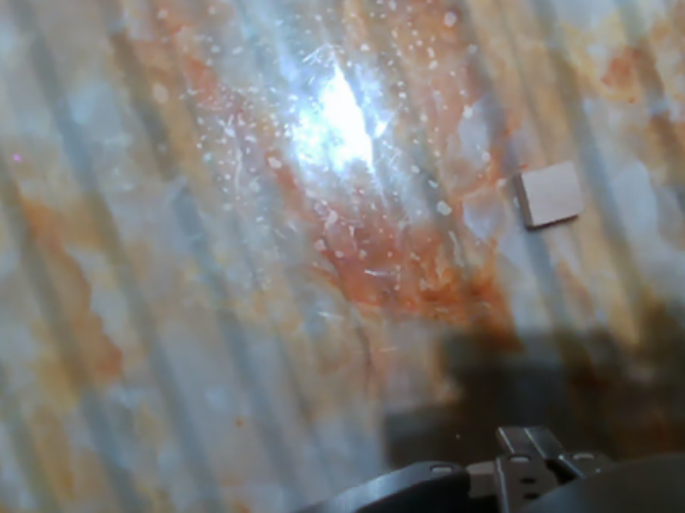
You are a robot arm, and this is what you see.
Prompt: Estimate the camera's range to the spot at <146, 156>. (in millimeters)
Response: ~428 millimeters

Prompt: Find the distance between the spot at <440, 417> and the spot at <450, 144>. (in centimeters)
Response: ~15.8 centimeters

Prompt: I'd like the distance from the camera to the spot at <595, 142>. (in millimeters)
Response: ~414 millimeters

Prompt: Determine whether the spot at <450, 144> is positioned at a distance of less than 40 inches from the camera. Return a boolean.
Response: true

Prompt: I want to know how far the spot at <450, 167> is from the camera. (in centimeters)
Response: ~41.9 centimeters

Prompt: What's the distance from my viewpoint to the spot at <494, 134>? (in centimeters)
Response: ~41.7 centimeters

